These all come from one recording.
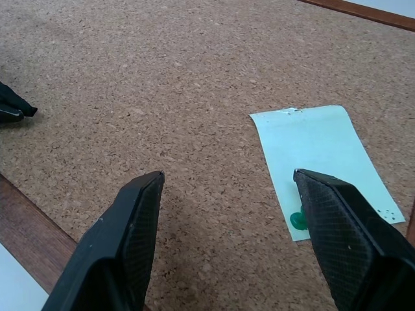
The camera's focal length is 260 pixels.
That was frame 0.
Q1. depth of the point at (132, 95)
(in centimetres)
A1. 15.1 cm

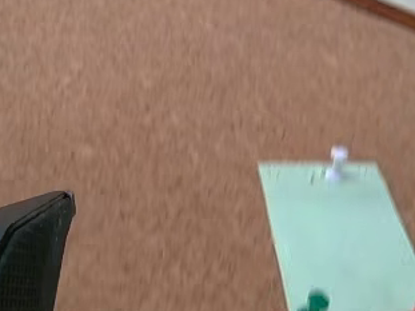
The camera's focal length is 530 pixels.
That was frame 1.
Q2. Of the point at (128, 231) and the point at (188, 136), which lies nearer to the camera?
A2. the point at (128, 231)

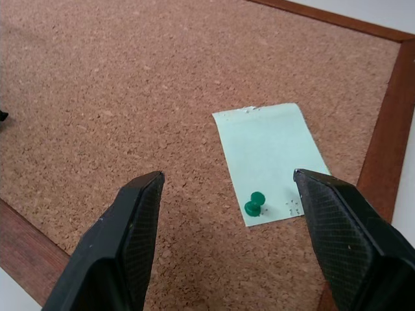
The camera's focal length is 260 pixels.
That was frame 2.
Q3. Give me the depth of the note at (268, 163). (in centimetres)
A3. 13.3 cm

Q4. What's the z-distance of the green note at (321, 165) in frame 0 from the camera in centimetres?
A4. 12.3 cm

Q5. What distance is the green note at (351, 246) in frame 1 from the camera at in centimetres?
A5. 18.3 cm

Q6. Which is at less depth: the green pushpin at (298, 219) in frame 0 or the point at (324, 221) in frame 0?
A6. the point at (324, 221) in frame 0

